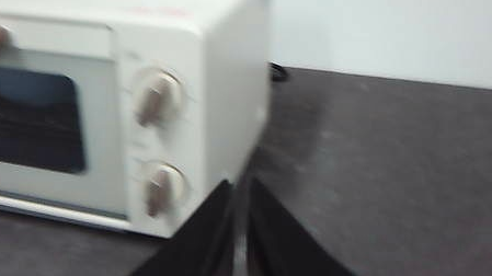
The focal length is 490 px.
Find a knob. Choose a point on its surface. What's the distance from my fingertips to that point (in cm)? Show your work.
Where the fingertips would meet: at (241, 193), depth: about 12.3 cm
Knob: at (159, 93), depth: about 31.6 cm
Ahead = object depth - fingertip depth = 31.6 - 12.3 = 19.3 cm
Right of the fingertips: about -5.1 cm
Down from the fingertips: about -1.8 cm
Straight-line distance = sqrt(ahead^2 + right^2 + down^2) = sqrt(19.3^2 + (-5.1)^2 + (-1.8)^2) = 20.0 cm
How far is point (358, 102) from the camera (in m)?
0.664
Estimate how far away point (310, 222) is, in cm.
44.4
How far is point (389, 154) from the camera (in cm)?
54.7
